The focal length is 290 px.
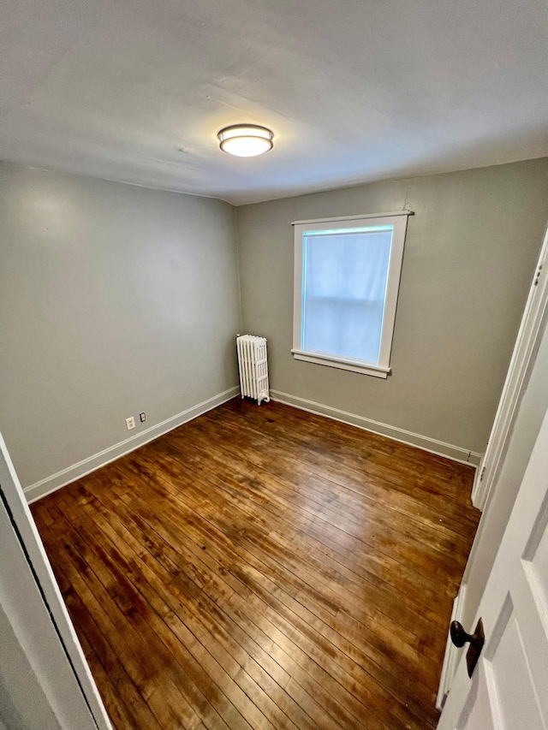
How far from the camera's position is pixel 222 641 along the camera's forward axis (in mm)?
1371

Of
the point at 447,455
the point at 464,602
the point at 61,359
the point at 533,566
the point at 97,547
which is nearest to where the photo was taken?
the point at 533,566

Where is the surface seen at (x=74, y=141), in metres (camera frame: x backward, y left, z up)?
(-1.49, 1.02, 1.14)

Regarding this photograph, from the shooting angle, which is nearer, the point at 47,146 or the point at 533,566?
the point at 533,566

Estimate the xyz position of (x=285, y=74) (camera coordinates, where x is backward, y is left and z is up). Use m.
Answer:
(-0.98, -0.04, 0.98)

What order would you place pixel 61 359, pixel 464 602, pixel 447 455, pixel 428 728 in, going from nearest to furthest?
pixel 428 728
pixel 464 602
pixel 61 359
pixel 447 455

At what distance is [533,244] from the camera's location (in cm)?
189

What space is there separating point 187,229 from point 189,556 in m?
2.70

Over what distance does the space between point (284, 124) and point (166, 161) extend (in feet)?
2.92

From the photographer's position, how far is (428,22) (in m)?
0.76

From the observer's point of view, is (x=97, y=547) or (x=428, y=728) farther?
(x=97, y=547)

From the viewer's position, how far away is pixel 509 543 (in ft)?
2.05

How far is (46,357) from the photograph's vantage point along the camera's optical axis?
212 centimetres

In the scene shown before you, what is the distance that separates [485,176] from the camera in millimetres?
1956

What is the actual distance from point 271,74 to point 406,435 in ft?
9.01

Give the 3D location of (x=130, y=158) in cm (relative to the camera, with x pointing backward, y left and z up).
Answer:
(-177, 87, 125)

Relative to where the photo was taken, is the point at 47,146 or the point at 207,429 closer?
the point at 47,146

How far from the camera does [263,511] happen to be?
2.08 m

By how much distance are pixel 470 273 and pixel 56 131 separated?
2627 millimetres

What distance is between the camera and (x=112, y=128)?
1.36 meters

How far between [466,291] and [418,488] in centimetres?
155

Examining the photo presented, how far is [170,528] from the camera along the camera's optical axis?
6.41 ft

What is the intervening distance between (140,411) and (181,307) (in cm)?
109
